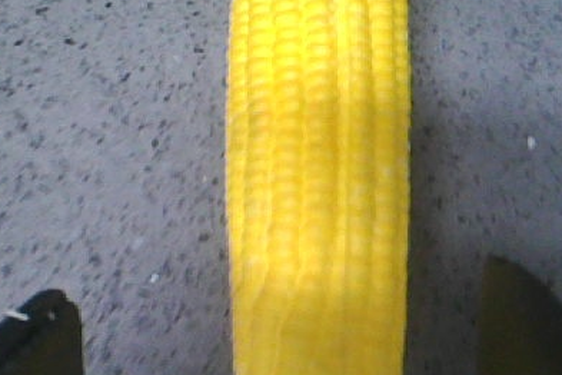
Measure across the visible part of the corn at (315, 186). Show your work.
Actual size: about 4.6 cm
Endpoints: (226, 186), (408, 186)
Apparent size = 408 - 226 = 182 px
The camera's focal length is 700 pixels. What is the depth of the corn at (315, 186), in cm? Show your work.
Depth = focal length * actual size / apparent size = 700 * 4.6 / 182 = 17.7 cm
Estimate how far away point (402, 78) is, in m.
0.186
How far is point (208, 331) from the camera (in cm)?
20.2
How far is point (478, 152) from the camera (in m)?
0.220
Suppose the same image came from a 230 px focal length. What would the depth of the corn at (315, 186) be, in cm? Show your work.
Depth = focal length * actual size / apparent size = 230 * 4.6 / 182 = 5.8 cm
